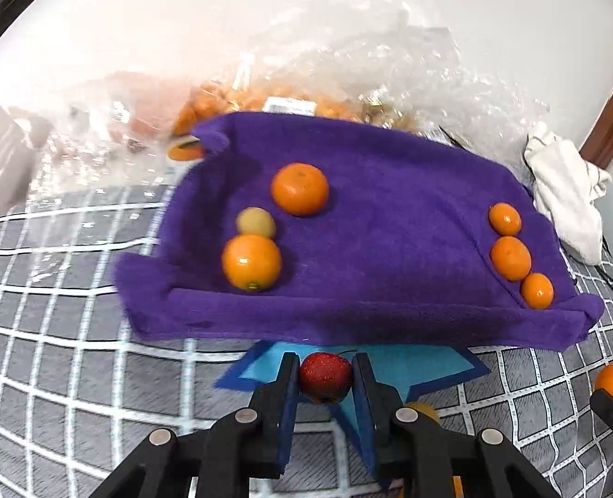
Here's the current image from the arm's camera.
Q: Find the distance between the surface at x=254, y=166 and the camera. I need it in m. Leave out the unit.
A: 0.25
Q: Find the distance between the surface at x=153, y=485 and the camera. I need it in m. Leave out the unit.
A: 0.04
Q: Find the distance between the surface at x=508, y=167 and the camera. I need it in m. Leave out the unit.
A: 0.34
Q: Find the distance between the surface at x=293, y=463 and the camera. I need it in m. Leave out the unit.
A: 0.11
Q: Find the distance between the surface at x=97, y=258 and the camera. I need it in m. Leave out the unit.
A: 0.18
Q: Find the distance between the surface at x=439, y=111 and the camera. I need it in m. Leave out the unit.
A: 0.31
